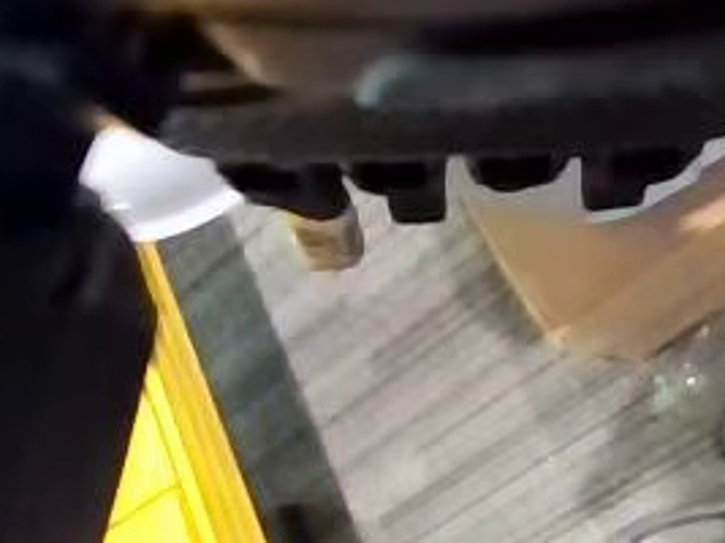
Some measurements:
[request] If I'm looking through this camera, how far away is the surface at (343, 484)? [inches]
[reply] 30.0 inches
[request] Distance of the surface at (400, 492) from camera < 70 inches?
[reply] yes
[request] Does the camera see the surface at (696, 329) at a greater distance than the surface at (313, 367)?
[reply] no
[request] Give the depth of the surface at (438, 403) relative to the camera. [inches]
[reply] 28.6 inches
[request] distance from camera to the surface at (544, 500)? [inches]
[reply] 26.2 inches
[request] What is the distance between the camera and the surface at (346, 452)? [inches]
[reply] 30.1 inches
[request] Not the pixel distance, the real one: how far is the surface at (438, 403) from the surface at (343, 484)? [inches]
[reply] 4.9 inches
